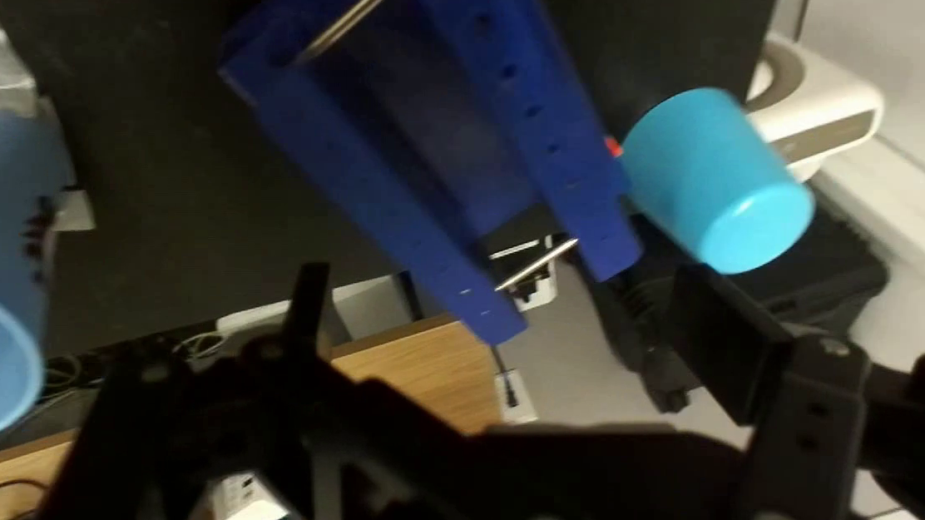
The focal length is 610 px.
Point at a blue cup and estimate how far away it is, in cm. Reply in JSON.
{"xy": [717, 193], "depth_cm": 30.3}
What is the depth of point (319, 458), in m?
0.095
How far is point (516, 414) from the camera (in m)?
1.365
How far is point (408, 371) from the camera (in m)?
0.858
